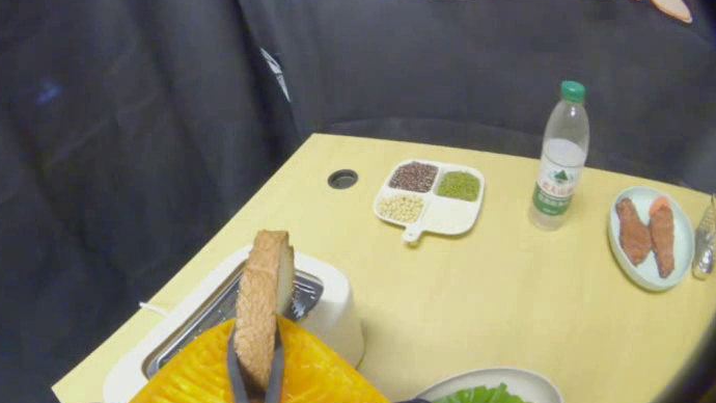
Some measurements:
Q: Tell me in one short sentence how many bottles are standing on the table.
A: There is one bottle on the table.
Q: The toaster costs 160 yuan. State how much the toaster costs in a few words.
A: 160 yuan
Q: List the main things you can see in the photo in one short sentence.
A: There is a toaster, a slice of bread, a bottle, a divided dish of beans, a plate of meat and a plate of green leaves on a table.
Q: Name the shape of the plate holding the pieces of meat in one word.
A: Oval
Q: I need to know if the toaster at (334, 313) is closer than 0.09 m to the camera.
A: no
